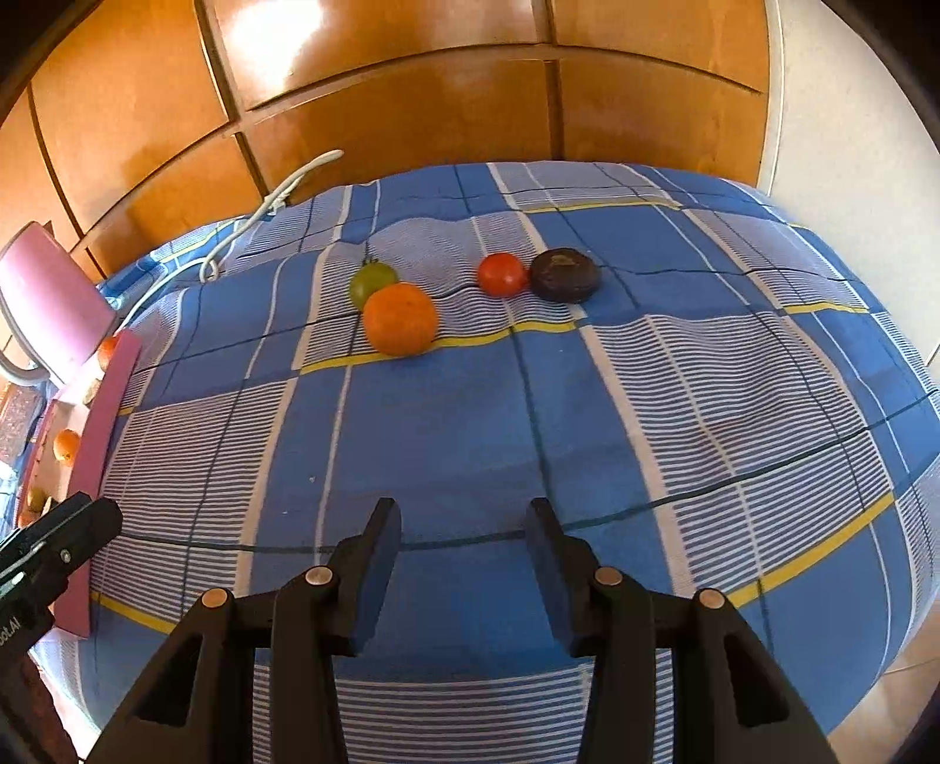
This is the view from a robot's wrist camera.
> Moving a pointer rightward across the image, is the green fruit @ (373, 277) reached after the dark round fruit @ (563, 274)?
[A] no
[B] yes
[A] no
> Which side of the green fruit @ (373, 277) is the dark round fruit @ (563, 274) on, left or right?
[A] left
[B] right
[B] right
